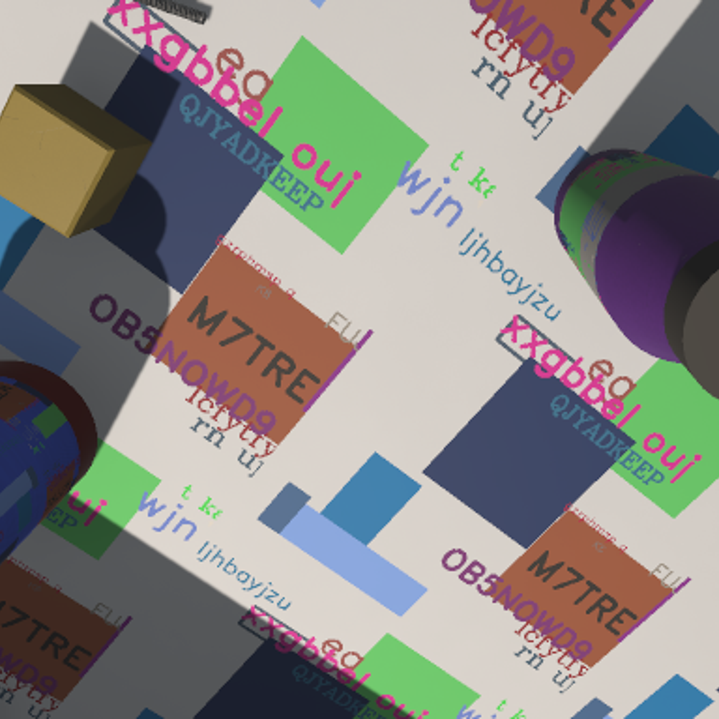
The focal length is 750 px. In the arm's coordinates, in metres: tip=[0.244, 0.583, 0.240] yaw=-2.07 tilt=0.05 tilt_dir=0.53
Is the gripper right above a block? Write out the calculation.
Block: pixel (60, 158)
Going straight down, the gripper lands at: (428, 297)
Offset right in the picture: about -0.108 m
Offset up in the picture: about 0.049 m
Picture right, in the arm's axes = (cos(yaw), sin(yaw)) = (cos(-2.07), sin(-2.07)) = (-0.479, -0.878)
Picture up, in the arm's axes = (-sin(yaw), cos(yaw)) = (0.878, -0.479)
Move = offset right * picture right + offset up * picture up = -0.108 * (-0.479, -0.878) + 0.049 * (0.878, -0.479) = (0.095, 0.071) m
Target = tip + move = (0.244, 0.583) + (0.095, 0.071) = (0.339, 0.654) m
Distance to move = sqrt(0.095^2 + 0.071^2) = 0.119 m
Lined up (within 0.02 m)? 0.119 >= 0.02, so no
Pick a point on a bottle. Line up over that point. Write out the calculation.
Bottle: pixel (704, 278)
Going straight down, the gripper lands at: (428, 297)
Offset right in the picture: about 0.052 m
Offset up in the picture: about 0.040 m
Picture right, in the arm's axes = (cos(yaw), sin(yaw)) = (cos(-2.07), sin(-2.07)) = (-0.479, -0.878)
Picture up, in the arm's axes = (-sin(yaw), cos(yaw)) = (0.878, -0.479)
Move = offset right * picture right + offset up * picture up = 0.052 * (-0.479, -0.878) + 0.040 * (0.878, -0.479) = (0.010, -0.065) m
Target = tip + move = (0.244, 0.583) + (0.010, -0.065) = (0.254, 0.518) m
Distance to move = sqrt(0.010^2 + (-0.065)^2) = 0.066 m
Lined up already (within 0.02 m)? 0.066 >= 0.02, so no
